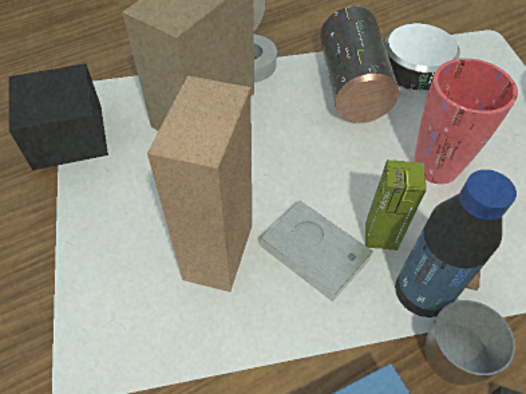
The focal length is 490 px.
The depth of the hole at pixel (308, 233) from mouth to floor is 0.4 cm.
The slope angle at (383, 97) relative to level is 90°.
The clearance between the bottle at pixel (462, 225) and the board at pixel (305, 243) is 2.8 cm.
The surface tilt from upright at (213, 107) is 90°.
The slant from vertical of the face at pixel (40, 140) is 0°.
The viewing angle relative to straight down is 37°.
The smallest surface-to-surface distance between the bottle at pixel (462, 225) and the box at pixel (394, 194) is 1.9 cm.
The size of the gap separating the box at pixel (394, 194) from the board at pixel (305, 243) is 0.7 cm.
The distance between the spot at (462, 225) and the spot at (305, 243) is 15.1 cm.
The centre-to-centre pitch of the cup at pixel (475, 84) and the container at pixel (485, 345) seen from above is 19.7 cm.
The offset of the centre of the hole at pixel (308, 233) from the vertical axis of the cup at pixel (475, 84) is 16.5 cm.
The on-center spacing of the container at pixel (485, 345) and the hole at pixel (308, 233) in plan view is 15.5 cm.
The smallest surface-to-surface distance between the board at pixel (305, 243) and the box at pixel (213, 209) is 1.2 cm.
